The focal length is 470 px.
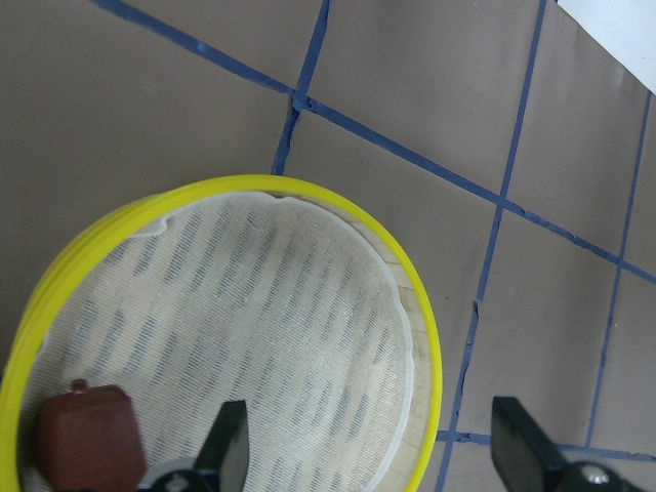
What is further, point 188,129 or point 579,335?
point 579,335

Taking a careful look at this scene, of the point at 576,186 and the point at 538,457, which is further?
the point at 576,186

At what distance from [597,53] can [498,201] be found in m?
0.247

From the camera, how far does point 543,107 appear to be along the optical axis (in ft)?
1.679

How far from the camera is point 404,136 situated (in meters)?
0.417

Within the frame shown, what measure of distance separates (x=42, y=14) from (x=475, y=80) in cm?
35.9

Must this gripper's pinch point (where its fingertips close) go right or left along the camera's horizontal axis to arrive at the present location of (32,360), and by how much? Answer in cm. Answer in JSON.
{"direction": "left", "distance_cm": 14.3}

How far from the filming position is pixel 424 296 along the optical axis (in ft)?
1.052

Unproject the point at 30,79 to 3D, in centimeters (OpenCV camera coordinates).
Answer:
(-17.8, -9.8, 27.8)

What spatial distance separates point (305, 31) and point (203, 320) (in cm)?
23.2

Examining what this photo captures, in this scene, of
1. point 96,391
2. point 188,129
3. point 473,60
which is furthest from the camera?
point 473,60

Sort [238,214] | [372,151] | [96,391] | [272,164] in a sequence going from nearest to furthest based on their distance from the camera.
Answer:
[96,391]
[238,214]
[272,164]
[372,151]

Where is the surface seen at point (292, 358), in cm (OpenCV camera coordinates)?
(-2.7, 7.7, 32.1)

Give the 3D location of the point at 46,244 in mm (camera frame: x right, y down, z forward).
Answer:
(-172, 0, 284)

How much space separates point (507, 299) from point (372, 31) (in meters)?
0.293

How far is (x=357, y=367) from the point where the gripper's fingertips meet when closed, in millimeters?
180

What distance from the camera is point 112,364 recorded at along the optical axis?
0.265 metres

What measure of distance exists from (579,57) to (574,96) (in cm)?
4.7

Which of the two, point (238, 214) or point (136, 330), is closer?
point (136, 330)

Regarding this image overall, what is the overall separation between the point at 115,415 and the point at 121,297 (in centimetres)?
6.4

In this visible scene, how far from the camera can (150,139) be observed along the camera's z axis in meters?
0.312

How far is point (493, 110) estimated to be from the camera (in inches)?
18.63

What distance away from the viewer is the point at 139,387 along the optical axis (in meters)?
0.273

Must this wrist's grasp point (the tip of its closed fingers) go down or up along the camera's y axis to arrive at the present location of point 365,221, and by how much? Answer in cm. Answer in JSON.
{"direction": "up", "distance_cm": 7.3}

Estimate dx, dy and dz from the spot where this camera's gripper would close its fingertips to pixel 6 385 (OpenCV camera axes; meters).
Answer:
(-0.152, 0.002, 0.042)

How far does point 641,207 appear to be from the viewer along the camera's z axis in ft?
2.014

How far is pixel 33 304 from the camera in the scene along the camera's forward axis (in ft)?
0.725
